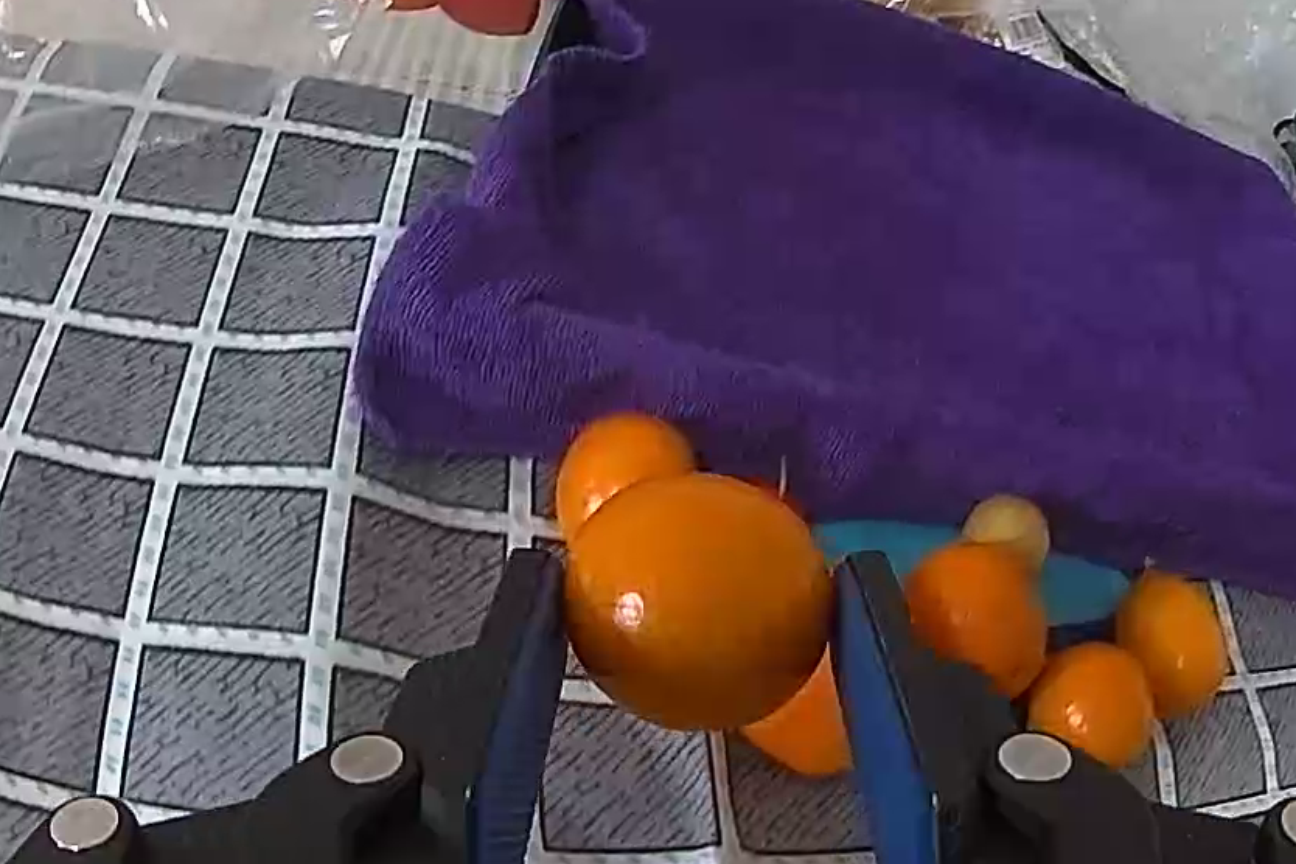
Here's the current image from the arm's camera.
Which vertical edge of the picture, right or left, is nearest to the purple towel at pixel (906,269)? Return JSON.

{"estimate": "right"}

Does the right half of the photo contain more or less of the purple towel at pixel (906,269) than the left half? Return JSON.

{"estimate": "more"}

